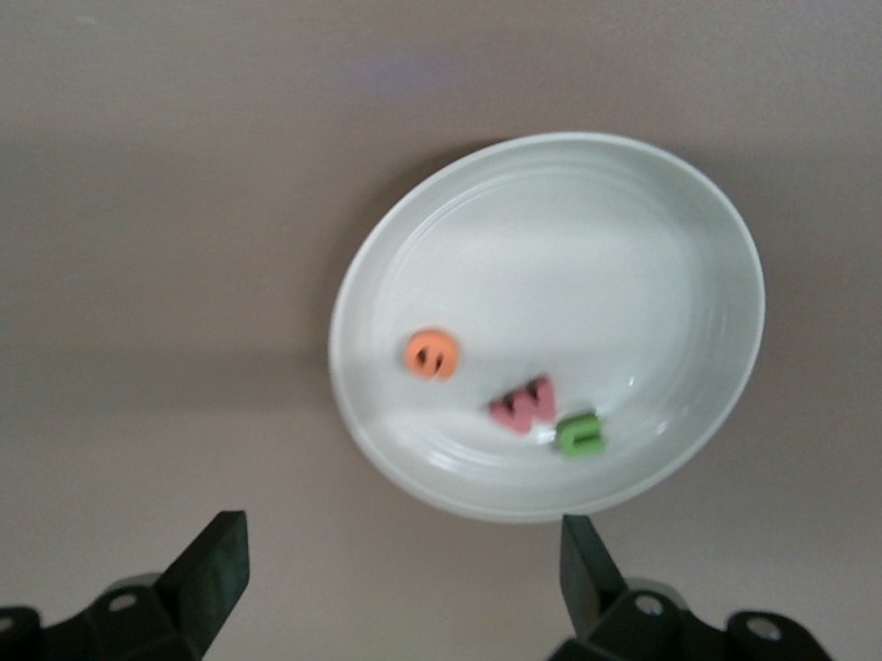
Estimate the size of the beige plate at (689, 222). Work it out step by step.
Physical size ~ 19.6 cm
Edge pixels: (337, 398), (758, 257)
Size in pixels = sqrt((758 - 337)**2 + (398 - 257)**2) = 444 px
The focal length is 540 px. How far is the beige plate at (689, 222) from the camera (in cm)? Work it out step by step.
Distance = focal length * physical size / size in pixels = 540 * 19.6 / 444 = 23.8 cm
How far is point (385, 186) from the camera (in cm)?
23.0
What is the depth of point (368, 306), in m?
0.239
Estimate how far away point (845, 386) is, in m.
0.293
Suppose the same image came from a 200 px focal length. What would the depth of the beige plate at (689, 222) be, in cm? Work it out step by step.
Distance = focal length * physical size / size in pixels = 200 * 19.6 / 444 = 8.8 cm
